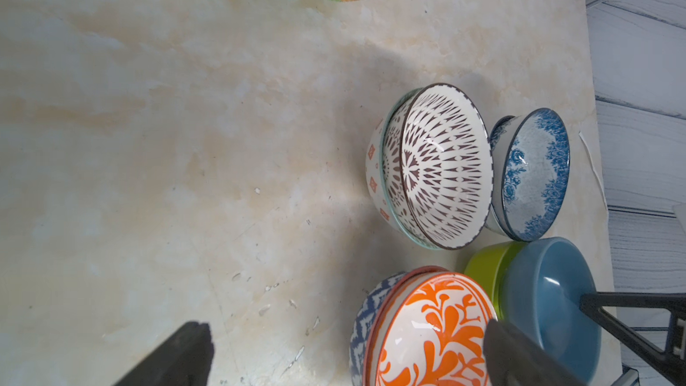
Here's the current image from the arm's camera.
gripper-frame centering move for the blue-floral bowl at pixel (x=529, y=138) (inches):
7.7 to the right, 1.1 down
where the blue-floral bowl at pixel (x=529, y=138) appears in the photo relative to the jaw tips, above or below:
above
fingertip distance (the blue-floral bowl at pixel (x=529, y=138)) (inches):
11.4
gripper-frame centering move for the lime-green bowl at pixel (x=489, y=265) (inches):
5.8 to the right, 4.9 down
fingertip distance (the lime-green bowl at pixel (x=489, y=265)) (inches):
9.6
